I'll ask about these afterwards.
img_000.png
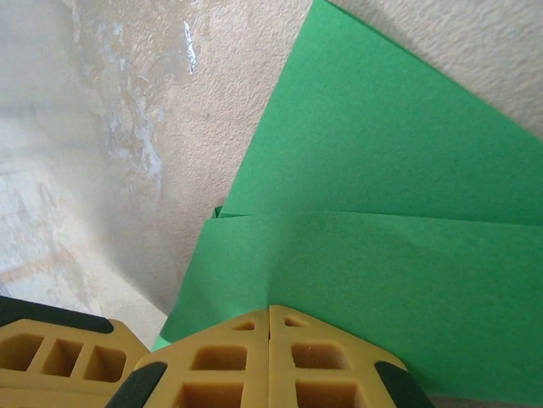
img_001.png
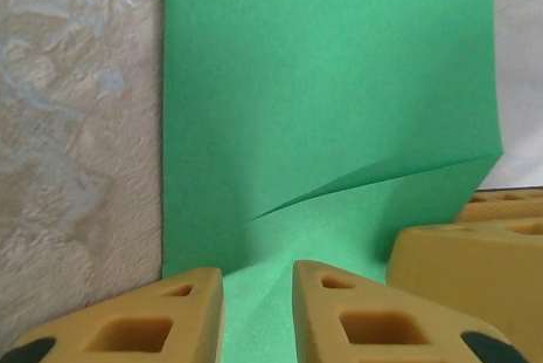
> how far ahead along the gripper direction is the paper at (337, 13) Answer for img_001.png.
2.6 cm
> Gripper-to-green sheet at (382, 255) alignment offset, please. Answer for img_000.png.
right 2.1 cm; up 3.4 cm
